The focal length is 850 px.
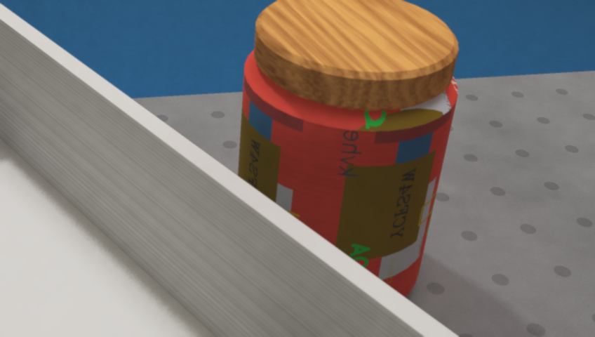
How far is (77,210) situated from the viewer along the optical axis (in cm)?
38.7

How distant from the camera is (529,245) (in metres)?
0.40

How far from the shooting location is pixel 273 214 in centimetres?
27.8

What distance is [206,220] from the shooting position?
1.001ft

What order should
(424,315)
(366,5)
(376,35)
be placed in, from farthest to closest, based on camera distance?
1. (366,5)
2. (376,35)
3. (424,315)

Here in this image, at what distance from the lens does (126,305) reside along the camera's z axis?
1.112ft

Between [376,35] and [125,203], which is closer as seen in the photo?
[376,35]

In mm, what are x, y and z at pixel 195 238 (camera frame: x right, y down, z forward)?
(-38, 26, 315)

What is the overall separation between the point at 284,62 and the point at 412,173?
6.3cm

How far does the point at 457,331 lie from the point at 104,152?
0.534 feet

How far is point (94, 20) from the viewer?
225.2cm

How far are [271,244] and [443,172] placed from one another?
0.624ft

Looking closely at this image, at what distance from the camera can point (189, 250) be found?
32.2 centimetres

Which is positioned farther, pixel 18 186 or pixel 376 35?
pixel 18 186

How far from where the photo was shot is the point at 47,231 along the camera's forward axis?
1.225 ft

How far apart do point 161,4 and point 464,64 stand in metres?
0.85

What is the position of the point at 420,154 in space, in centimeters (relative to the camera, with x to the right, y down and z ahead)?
(4.5, -0.5, 30.6)

